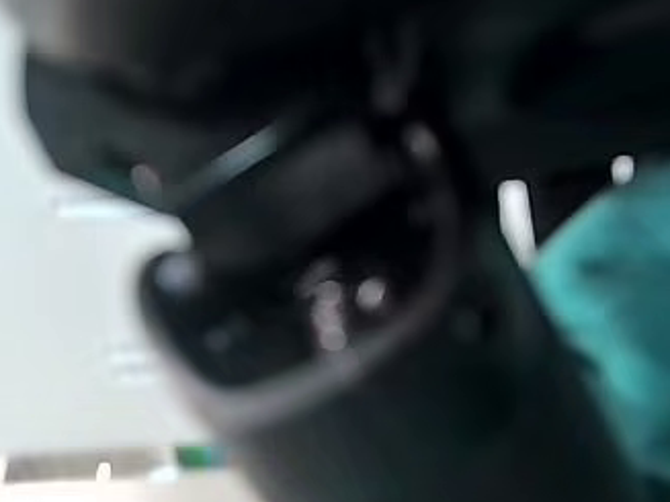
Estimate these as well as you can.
estimated 3D distance, point <539, 259> to point <509, 132> = 3.5 centimetres
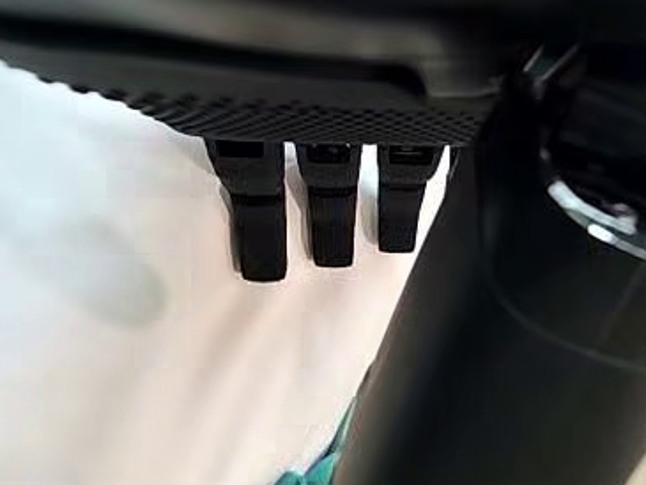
estimated 3D distance, point <119, 206> to point <32, 377> = 5.6 centimetres
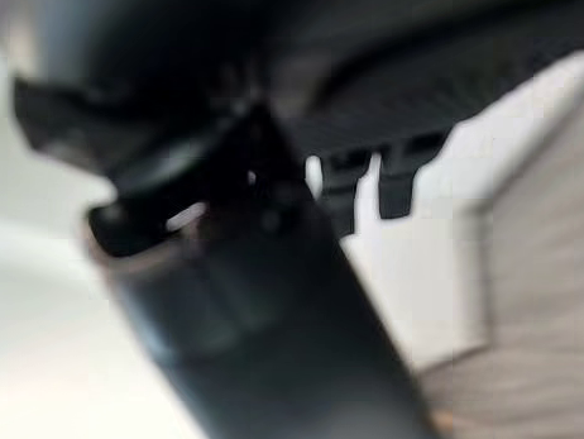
estimated 3D distance, point <226, 247> to point <579, 19> = 6.1 centimetres
